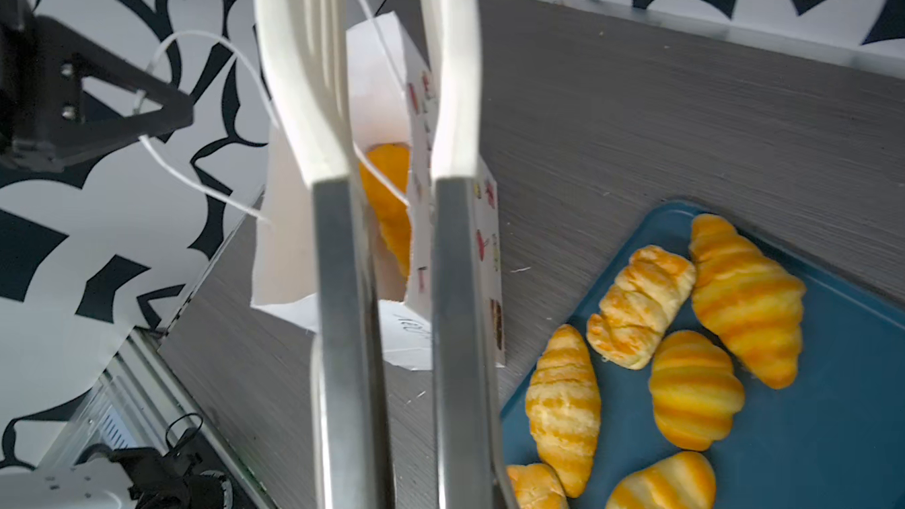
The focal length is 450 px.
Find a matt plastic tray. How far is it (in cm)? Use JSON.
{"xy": [829, 454], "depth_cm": 36.2}
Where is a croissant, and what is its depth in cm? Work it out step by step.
Pixel: (650, 289)
Edges: (607, 358), (671, 253)
Apparent size = √((671 - 607)² + (358 - 253)²) = 123 px
True size ≈ 11.0 cm
Distance from the camera = focal length × true size / apparent size = 450 × 11.0 / 123 = 40.2 cm
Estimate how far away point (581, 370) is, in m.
0.423
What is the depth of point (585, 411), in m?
0.404
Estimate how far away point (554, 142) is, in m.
0.554
